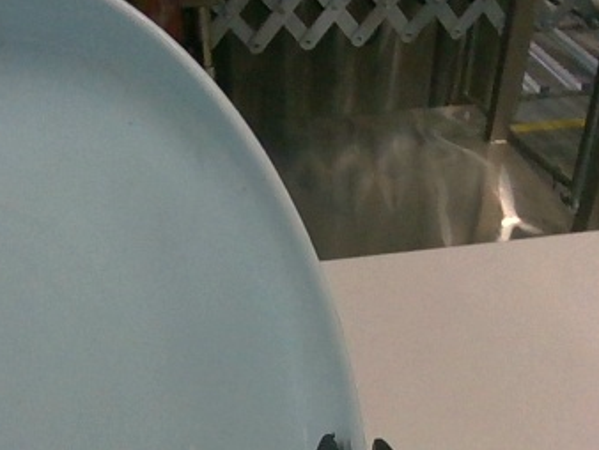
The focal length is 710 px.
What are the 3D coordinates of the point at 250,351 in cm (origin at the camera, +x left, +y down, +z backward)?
(0.7, 1.9, -10.4)

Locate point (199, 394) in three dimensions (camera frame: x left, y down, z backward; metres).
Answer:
(0.016, 0.027, -0.111)

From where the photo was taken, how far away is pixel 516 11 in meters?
1.389

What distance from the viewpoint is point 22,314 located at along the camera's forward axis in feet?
0.417

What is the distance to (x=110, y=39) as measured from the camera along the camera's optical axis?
0.109m

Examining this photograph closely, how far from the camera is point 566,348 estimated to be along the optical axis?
0.562 m

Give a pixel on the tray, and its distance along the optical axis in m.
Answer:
[11, 355], 0.126 m

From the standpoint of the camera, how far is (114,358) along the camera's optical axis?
12.0cm

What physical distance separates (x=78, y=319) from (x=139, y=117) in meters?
0.037

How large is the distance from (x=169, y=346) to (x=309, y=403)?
0.103ft

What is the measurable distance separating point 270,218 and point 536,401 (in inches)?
18.53

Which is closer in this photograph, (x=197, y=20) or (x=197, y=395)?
(x=197, y=395)

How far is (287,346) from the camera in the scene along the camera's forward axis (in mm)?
99

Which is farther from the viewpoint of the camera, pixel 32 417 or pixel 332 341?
pixel 32 417

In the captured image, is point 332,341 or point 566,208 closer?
point 332,341

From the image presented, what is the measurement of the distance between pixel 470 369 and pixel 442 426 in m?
0.065

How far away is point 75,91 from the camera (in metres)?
0.126

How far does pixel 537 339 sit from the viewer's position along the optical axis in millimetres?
571
